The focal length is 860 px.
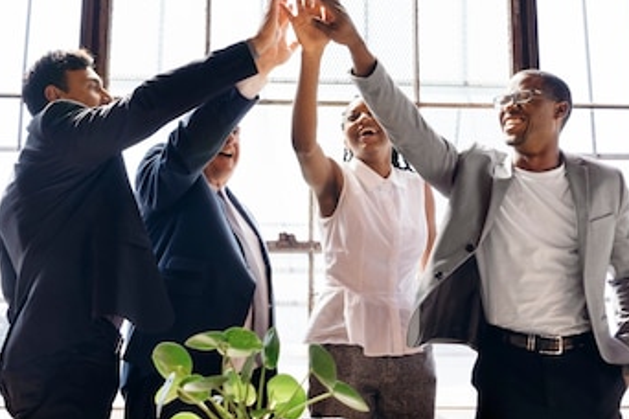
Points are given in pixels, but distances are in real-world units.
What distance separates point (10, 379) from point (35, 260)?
265 mm

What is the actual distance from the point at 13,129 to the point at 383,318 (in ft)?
5.24

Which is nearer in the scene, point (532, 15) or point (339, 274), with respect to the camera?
point (339, 274)

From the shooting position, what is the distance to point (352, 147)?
97.4 inches

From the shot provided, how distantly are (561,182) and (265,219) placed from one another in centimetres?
107

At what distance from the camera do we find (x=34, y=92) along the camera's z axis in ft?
7.09

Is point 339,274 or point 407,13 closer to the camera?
point 339,274

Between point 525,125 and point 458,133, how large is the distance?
69cm

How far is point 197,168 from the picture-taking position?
82.4 inches

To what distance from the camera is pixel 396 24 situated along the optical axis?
10.4 feet

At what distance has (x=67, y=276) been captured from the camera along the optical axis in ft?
6.09

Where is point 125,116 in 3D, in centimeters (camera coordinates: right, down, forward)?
(-42, -20, 189)

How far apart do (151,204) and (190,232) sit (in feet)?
0.44

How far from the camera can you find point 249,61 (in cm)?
197

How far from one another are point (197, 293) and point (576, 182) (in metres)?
1.07

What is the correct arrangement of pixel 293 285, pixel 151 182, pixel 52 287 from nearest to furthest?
pixel 52 287, pixel 151 182, pixel 293 285

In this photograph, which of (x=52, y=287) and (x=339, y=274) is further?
(x=339, y=274)

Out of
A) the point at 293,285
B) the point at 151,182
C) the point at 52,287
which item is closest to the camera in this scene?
the point at 52,287

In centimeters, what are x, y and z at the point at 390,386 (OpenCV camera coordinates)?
(19, 45, 218)

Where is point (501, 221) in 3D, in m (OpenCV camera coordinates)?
(0.50, 0.03, 2.30)

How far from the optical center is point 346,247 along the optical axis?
7.43ft

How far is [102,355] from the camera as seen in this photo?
1.85 metres

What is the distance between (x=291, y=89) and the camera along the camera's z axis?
3082mm
